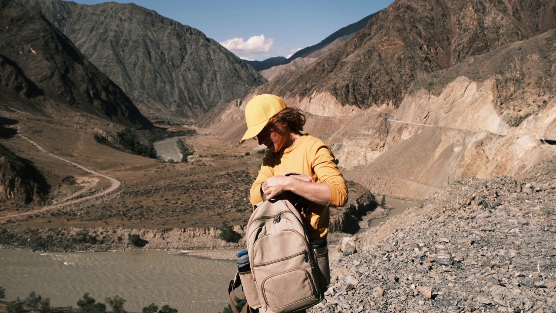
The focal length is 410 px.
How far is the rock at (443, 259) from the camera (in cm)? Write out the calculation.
Endpoints: (434, 258), (453, 259)
Physical span ≈ 33.5 cm
Span in the image = sqrt((453 - 434)^2 + (259 - 258)^2) = 19 px
Depth = focal length * physical span / span in the image = 410 * 33.5 / 19 = 722.9 cm
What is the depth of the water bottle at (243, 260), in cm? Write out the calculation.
Endpoints: (241, 250), (245, 272)
Physical span ≈ 13.8 cm
Span in the image = sqrt((245 - 241)^2 + (272 - 250)^2) = 22 px
Depth = focal length * physical span / span in the image = 410 * 13.8 / 22 = 257.2 cm
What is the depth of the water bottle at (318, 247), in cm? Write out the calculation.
Endpoints: (310, 243), (327, 243)
Physical span ≈ 11.3 cm
Span in the image = 327 - 310 = 17 px
Depth = focal length * physical span / span in the image = 410 * 11.3 / 17 = 272.5 cm
